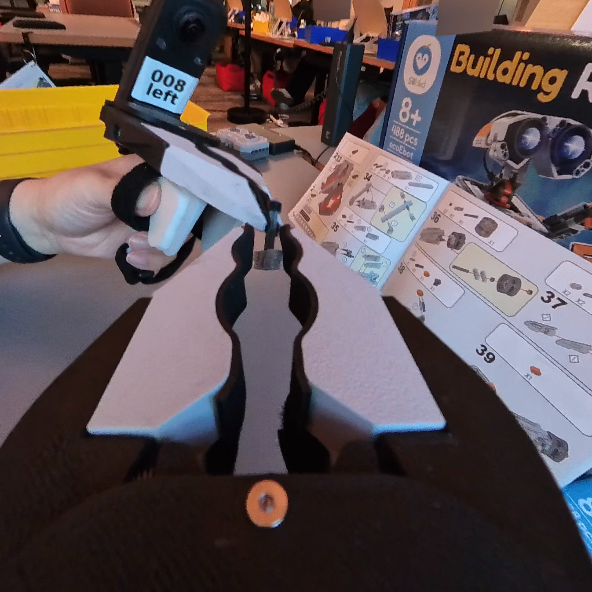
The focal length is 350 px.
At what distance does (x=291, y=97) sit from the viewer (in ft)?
10.636

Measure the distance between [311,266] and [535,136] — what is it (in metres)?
0.211

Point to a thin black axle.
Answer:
(272,223)

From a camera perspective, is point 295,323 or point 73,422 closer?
point 73,422

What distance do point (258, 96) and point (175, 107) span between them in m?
4.027

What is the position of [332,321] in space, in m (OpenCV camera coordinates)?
(0.008, 0.005, 0.089)

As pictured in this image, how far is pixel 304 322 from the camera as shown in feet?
0.346

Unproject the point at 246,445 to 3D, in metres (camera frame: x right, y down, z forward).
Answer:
(-0.033, 0.092, 0.233)

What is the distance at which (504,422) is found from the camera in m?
0.070

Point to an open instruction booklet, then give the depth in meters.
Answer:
(491, 291), 0.255 meters

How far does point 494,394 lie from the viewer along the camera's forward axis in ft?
0.246

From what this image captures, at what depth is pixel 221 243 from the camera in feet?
0.378

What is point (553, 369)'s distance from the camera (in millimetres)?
226

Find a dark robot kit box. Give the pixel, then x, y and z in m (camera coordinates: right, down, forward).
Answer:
[559, 131], at (0.157, -0.100, 0.214)

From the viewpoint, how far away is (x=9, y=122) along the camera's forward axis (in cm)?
46.9

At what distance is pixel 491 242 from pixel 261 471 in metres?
0.217

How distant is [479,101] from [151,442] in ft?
0.980

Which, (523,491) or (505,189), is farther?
(505,189)

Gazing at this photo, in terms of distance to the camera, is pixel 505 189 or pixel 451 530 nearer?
pixel 451 530

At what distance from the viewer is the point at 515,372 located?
9.47 inches
